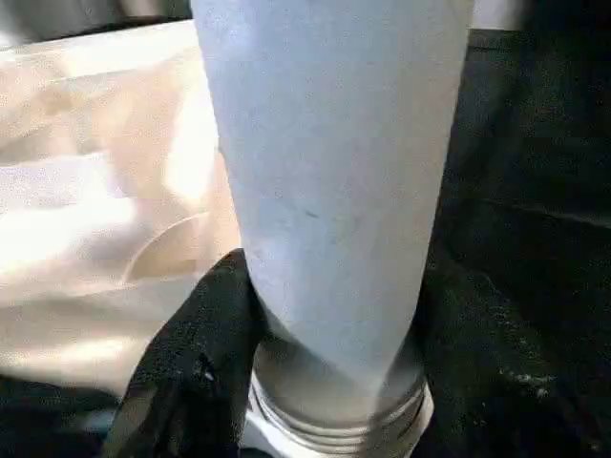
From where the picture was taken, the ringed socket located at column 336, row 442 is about 8.2 centimetres away.
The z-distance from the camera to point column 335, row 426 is 8.0 centimetres.
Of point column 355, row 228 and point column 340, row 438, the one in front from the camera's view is point column 355, row 228.
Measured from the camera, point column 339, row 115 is 4.7 centimetres away.
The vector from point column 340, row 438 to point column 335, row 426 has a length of 0.4 centimetres.
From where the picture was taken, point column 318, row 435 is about 8.2 centimetres away.
